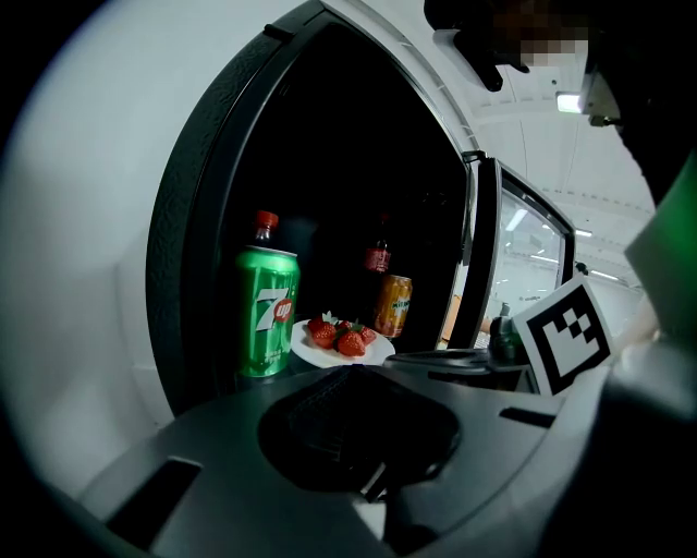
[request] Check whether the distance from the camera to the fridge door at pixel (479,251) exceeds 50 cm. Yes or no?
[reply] no
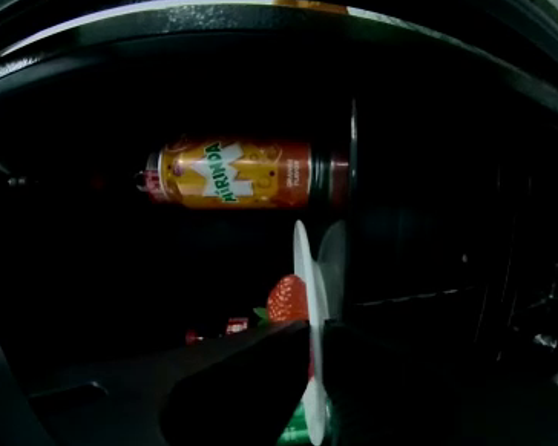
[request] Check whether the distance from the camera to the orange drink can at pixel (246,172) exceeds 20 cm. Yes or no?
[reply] no
